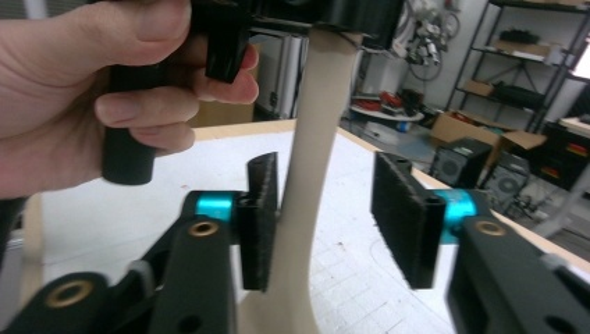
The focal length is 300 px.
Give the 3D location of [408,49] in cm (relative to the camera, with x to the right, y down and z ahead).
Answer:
(103.3, -106.5, 273.8)

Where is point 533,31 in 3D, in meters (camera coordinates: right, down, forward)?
(1.918, -1.087, 2.411)

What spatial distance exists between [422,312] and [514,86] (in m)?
2.99

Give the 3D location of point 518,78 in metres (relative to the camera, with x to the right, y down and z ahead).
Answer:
(1.951, -0.768, 2.618)

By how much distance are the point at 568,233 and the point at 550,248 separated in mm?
1774

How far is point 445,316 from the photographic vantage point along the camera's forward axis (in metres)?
0.27

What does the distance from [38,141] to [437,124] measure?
2.74 meters

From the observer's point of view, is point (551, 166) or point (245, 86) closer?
point (245, 86)

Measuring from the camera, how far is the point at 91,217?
1.043 feet

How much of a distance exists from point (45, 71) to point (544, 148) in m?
2.98

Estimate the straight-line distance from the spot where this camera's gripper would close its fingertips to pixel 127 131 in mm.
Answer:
104

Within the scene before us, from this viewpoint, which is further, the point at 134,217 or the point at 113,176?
the point at 134,217

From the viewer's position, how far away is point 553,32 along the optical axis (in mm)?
2324

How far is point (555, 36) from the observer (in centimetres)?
231.3

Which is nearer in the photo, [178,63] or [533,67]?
[178,63]

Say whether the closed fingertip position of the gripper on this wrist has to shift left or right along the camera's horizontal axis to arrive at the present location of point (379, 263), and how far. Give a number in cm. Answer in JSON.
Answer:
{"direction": "right", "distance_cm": 8.1}

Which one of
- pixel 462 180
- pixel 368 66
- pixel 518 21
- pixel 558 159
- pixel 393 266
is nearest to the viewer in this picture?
pixel 393 266

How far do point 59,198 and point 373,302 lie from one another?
0.35 metres

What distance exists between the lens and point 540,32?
238.2 cm

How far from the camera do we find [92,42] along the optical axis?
10.0 centimetres

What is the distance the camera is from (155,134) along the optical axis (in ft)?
0.50

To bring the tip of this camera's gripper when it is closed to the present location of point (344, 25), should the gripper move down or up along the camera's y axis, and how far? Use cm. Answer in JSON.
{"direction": "up", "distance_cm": 4.5}

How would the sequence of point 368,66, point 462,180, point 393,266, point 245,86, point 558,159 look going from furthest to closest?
point 368,66
point 558,159
point 462,180
point 393,266
point 245,86

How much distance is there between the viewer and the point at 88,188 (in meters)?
0.36

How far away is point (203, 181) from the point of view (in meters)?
0.41

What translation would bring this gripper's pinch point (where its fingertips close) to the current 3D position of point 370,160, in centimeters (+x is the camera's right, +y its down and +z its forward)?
(13.2, -1.7, 44.7)

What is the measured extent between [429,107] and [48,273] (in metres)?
3.33
